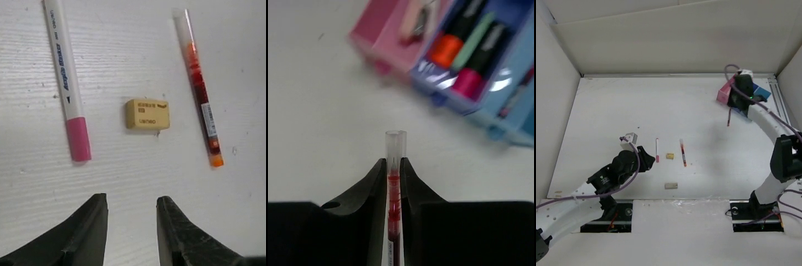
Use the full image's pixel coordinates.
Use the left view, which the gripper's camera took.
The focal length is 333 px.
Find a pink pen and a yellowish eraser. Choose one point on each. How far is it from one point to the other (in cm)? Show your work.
Pink pen: pixel (65, 84), depth ≈ 22.8 cm
Yellowish eraser: pixel (146, 114), depth ≈ 25.4 cm
Offset in the image plane ≈ 5.9 cm
Depth offset = 25.4 - 22.8 = 2.6 cm
Straight-line distance = sqrt(offset in the image plane^2 + depth offset^2) = sqrt(5.9^2 + 2.6^2) = 6.4 cm
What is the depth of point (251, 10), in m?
0.346
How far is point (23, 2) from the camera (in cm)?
22.2
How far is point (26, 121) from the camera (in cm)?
21.9
